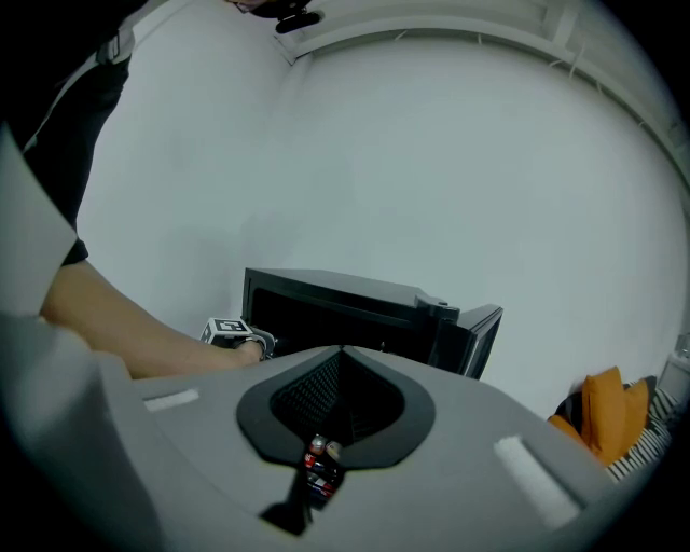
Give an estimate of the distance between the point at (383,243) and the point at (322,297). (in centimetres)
44.0
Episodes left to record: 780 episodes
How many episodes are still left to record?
There are 780 episodes left to record.
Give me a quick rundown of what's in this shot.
A fisheye view over a grey casing shows a person's arm reaching toward an open dark box-shaped appliance against a plain white wall, with orange and striped cushions off to the right.
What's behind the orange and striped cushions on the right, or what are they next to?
a white wall
